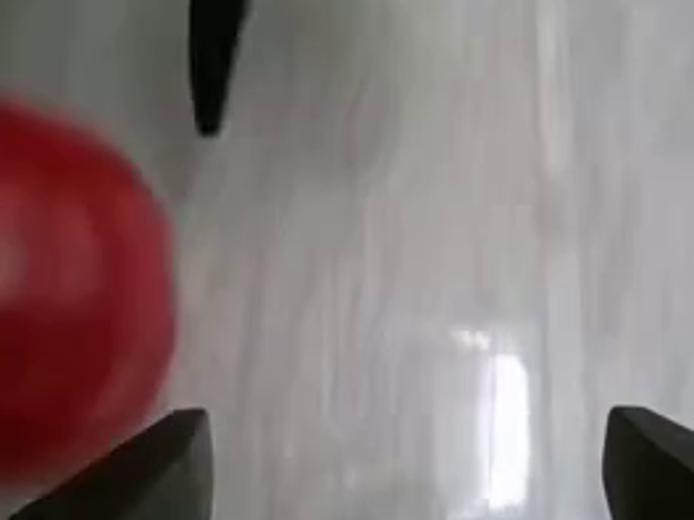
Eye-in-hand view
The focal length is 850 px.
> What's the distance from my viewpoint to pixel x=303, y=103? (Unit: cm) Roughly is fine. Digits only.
20
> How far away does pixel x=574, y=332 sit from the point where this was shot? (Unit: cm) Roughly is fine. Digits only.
19
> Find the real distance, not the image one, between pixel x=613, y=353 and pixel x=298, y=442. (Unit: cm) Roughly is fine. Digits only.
7
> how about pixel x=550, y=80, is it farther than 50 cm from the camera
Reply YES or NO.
NO
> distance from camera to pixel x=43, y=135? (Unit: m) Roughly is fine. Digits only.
0.15
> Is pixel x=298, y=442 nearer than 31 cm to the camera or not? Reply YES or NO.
YES
